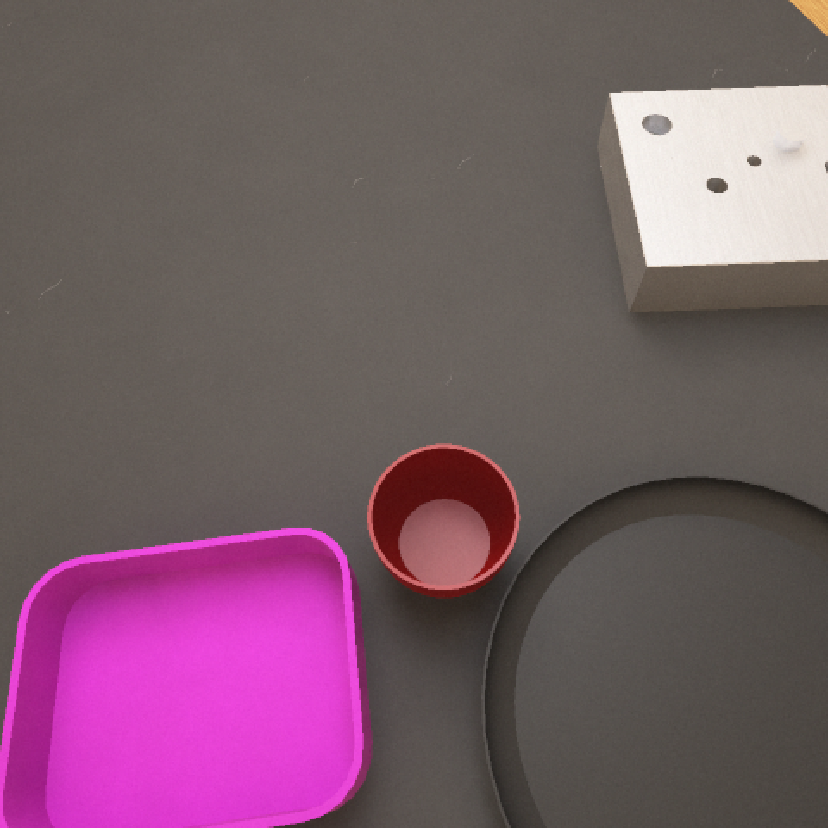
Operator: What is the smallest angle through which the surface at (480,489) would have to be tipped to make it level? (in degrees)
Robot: 75
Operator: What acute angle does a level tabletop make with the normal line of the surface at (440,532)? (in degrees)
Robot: 90
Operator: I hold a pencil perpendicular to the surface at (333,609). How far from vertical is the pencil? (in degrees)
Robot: 0
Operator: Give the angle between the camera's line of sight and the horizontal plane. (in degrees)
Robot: 63
